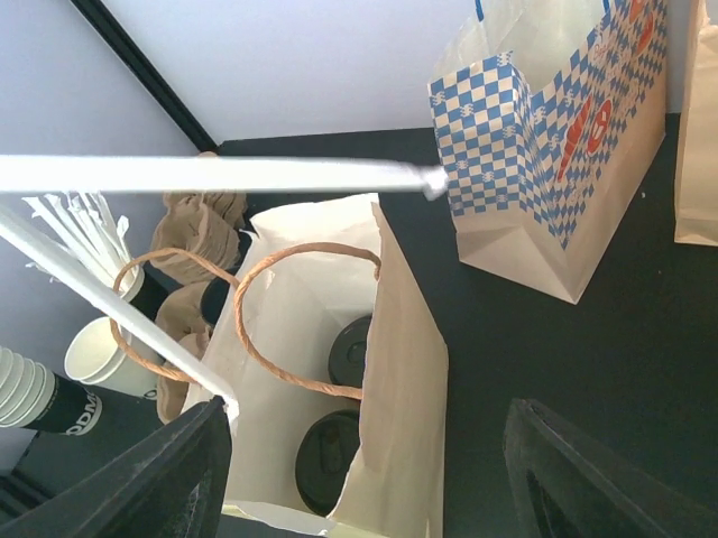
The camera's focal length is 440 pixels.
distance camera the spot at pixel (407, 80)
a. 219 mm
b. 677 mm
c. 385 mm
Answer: b. 677 mm
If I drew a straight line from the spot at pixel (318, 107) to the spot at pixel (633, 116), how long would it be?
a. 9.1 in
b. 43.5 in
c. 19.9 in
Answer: c. 19.9 in
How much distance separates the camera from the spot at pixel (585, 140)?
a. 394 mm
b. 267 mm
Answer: a. 394 mm
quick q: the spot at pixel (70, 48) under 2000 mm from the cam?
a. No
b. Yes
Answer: b. Yes
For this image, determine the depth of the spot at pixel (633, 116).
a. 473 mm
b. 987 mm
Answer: a. 473 mm
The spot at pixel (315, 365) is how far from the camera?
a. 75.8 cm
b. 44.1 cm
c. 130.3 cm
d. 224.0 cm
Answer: b. 44.1 cm
